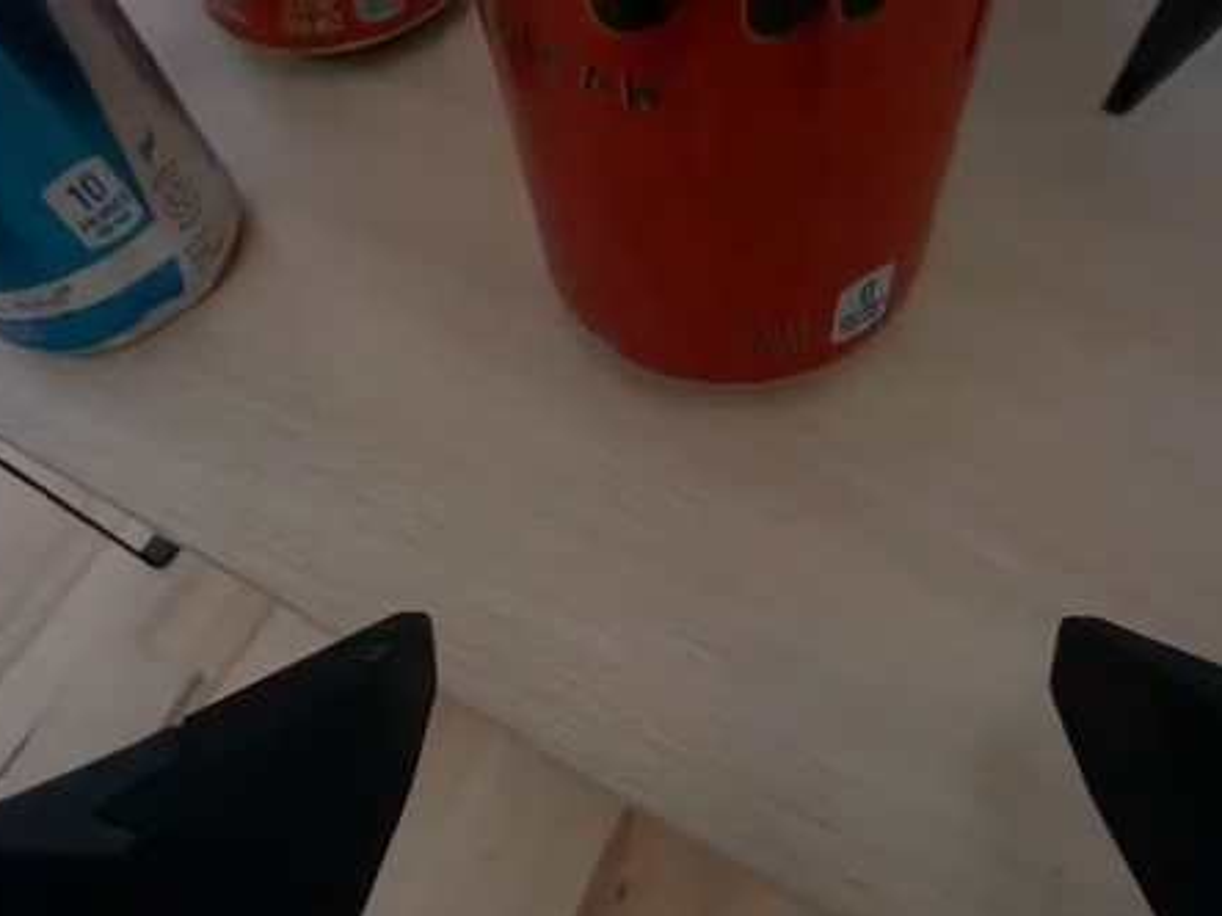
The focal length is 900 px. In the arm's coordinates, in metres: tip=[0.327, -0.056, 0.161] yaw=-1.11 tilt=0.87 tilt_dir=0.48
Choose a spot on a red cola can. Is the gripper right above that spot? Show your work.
Red cola can: at (735, 125)
Where the gripper would land: (746, 702)
Offset right in the picture ≈ -0.002 m
Offset up in the picture ≈ 0.048 m
Picture right, in the arm's axes = (cos(yaw), sin(yaw)) = (cos(-1.11), sin(-1.11)) = (0.445, -0.896)
Picture up, in the arm's axes = (-sin(yaw), cos(yaw)) = (0.896, 0.445)
Move = offset right * picture right + offset up * picture up = -0.002 * (0.445, -0.896) + 0.048 * (0.896, 0.445) = (0.042, 0.023) m
New position = tip + move = (0.327, -0.056) + (0.042, 0.023) = (0.369, -0.033) m
Distance to move = sqrt(0.042^2 + 0.023^2) = 0.048 m
Lined up (within 0.02 m)? 0.048 >= 0.02, so no
